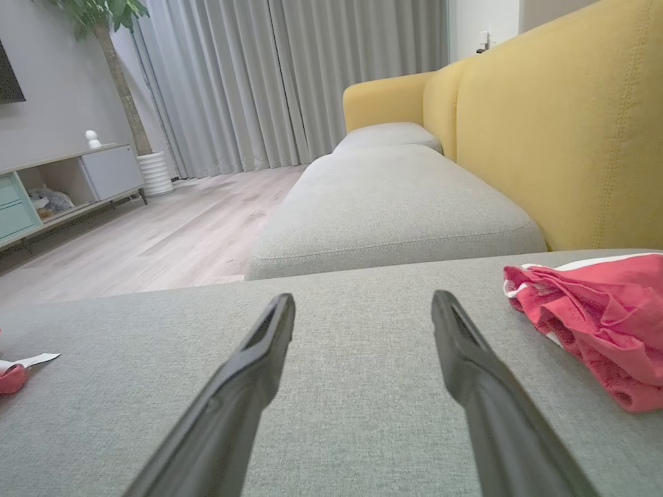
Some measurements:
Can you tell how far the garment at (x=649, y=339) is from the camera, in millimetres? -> It's 160 millimetres away.
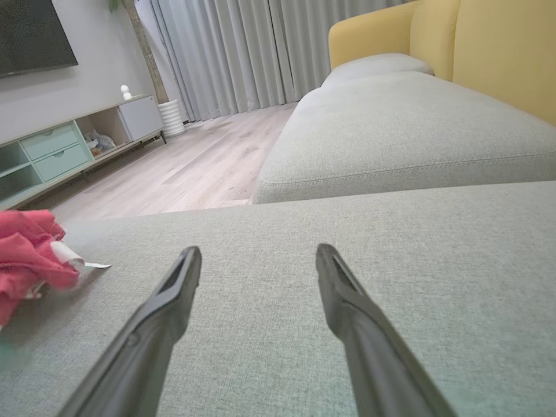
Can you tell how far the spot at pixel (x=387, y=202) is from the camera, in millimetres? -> It's 326 millimetres away.
